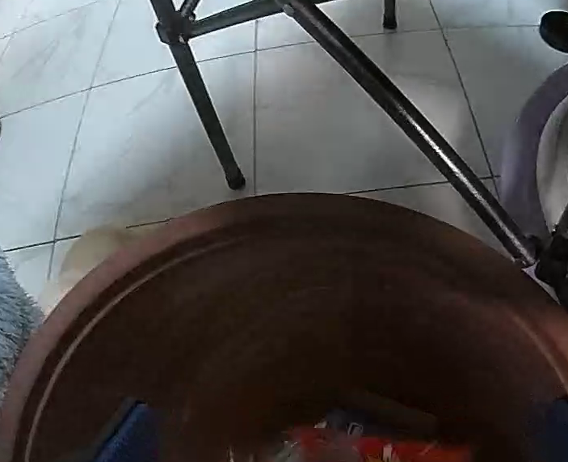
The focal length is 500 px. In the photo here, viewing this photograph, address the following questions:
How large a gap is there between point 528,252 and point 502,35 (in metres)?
0.592

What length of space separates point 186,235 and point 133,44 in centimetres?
77.2

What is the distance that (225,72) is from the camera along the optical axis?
764mm

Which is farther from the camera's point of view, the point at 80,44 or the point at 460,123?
the point at 80,44

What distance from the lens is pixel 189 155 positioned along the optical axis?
688 millimetres

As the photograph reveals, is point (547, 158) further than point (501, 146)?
No

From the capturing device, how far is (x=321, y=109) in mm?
687

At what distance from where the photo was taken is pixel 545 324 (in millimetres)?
166

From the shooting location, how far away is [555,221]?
324 millimetres

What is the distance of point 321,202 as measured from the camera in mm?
202

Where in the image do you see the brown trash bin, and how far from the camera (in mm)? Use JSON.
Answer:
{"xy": [93, 315], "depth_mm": 203}

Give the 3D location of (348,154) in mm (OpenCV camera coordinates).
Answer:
(83, -99, 640)

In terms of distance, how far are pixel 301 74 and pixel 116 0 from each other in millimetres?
527

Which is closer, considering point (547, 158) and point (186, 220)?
point (186, 220)

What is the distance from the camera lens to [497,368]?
0.203 metres

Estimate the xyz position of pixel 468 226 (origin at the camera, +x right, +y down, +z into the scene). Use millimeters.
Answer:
(217, -7, 561)

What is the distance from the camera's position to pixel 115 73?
822 millimetres

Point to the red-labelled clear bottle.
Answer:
[393, 457]

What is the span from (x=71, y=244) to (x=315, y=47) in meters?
0.472
